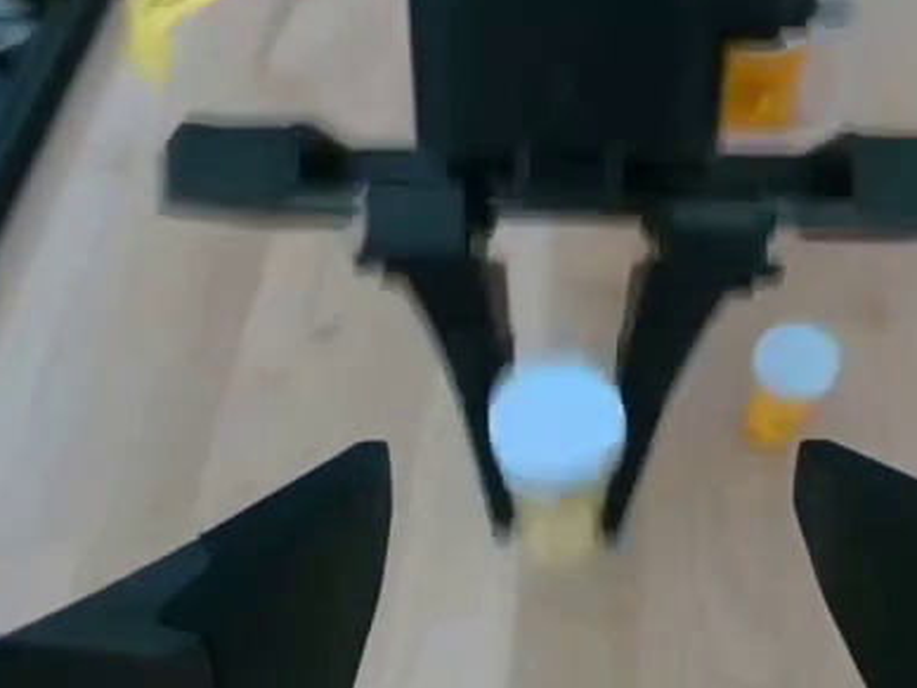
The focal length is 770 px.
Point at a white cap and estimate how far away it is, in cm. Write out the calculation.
Pixel: (556, 400)
Opposite edges: (490, 429), (625, 429)
Span in the image = 625 - 490 = 135 px
Physical span ≈ 2.5 cm
Distance from the camera = focal length × physical span / span in the image = 770 × 2.5 / 135 = 14.3 cm
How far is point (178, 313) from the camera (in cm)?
36.1
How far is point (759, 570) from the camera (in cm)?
27.1
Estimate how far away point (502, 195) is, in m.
0.173
